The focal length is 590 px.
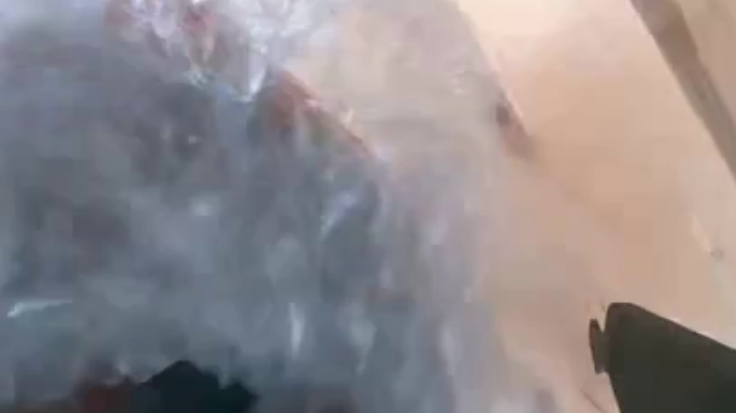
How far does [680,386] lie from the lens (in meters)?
0.080

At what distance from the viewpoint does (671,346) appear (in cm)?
8.3

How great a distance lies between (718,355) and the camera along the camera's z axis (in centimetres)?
7.9

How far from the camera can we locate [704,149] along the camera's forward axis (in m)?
0.154

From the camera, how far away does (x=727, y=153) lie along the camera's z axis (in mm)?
153

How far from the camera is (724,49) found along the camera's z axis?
0.520 feet
